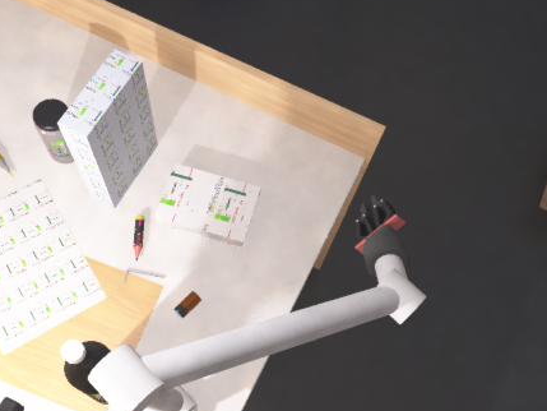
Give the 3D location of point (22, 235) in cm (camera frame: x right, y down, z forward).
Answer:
(-49.7, 5.9, 118.7)

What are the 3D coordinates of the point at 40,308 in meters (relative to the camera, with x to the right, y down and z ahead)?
(-0.441, 0.194, 1.130)

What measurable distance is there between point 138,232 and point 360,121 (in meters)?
0.497

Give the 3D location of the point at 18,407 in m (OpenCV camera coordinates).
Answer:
(-0.349, 0.277, 0.813)

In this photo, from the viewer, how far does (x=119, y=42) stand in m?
1.386

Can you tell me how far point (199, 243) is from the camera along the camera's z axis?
121.1 centimetres

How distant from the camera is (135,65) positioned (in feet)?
3.400

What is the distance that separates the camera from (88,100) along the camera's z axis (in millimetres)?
1000

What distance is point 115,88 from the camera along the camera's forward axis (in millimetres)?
1014

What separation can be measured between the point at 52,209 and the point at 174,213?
250 mm

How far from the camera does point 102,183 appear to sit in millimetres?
1125

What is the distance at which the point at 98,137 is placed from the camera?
1.013 metres

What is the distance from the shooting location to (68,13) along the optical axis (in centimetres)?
138.0

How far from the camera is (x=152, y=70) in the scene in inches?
54.15
